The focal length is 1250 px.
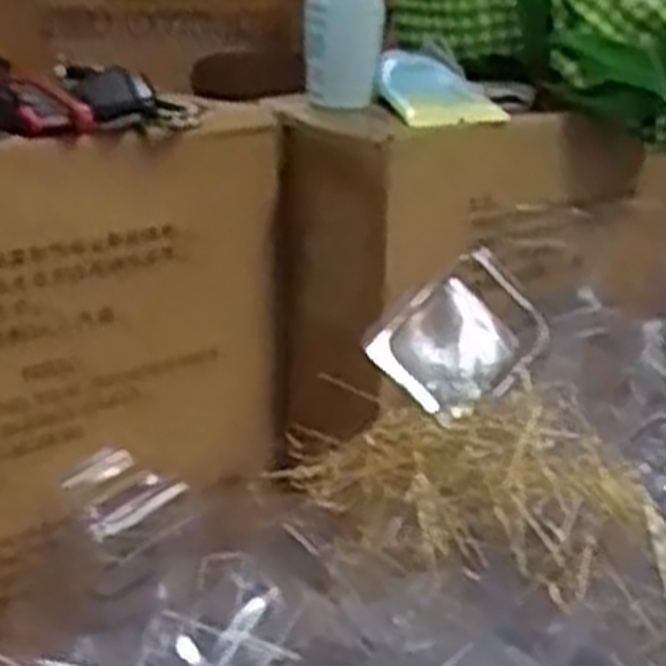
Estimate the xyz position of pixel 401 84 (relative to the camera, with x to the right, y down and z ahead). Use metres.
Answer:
(0.039, -0.139, 0.715)

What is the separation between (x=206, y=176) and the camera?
62.7 centimetres

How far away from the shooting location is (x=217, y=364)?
2.216ft

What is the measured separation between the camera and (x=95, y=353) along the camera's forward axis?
0.628 metres

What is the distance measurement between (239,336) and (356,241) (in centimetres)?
8.2

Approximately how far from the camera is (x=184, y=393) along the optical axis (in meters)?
0.667

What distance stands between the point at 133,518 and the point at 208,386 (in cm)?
8.6

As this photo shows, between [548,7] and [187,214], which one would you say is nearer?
[187,214]

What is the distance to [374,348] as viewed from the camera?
2.051ft

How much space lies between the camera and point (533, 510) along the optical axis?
1.832 feet

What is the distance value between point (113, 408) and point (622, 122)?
12.86 inches

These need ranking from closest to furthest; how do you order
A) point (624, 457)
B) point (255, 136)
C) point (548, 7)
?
point (624, 457), point (255, 136), point (548, 7)

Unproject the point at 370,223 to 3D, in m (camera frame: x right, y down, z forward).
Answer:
(0.020, -0.055, 0.644)

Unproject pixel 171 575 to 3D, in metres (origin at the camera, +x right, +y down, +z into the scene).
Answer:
(-0.082, 0.123, 0.633)

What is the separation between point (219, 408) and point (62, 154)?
0.168 m

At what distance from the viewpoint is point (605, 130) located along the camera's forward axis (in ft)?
2.355

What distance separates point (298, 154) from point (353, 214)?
0.138 ft

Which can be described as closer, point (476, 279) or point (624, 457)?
point (624, 457)

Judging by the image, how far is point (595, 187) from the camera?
74.6cm

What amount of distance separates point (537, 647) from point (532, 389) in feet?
0.407

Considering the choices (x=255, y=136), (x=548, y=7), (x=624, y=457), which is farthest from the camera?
(x=548, y=7)

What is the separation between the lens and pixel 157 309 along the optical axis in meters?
0.640

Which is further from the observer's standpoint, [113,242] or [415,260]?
[415,260]
